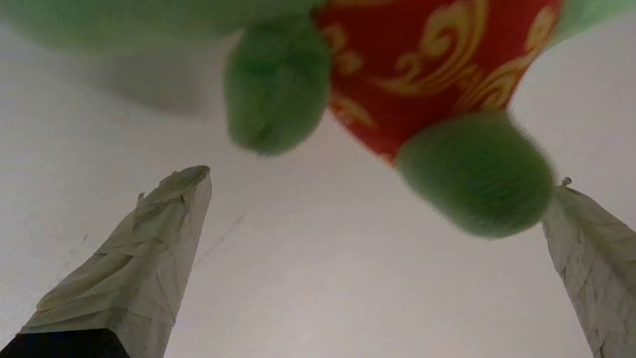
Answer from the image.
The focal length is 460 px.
Operator: which one is more distant point x=299, y=188 or point x=112, y=165
Robot: point x=299, y=188
Operator: If I'm looking through this camera, how far away is point x=365, y=265? In inches, please.
Robot: 9.0
Operator: what is distance of point x=90, y=228 to the camera
In inches, please.
Robot: 6.7
Operator: Point x=78, y=239 and point x=409, y=280: which of them is farther from the lens?
Robot: point x=409, y=280
Operator: How far does point x=237, y=356 lie from the point of view of this shot? In inches, please.
Robot: 8.3
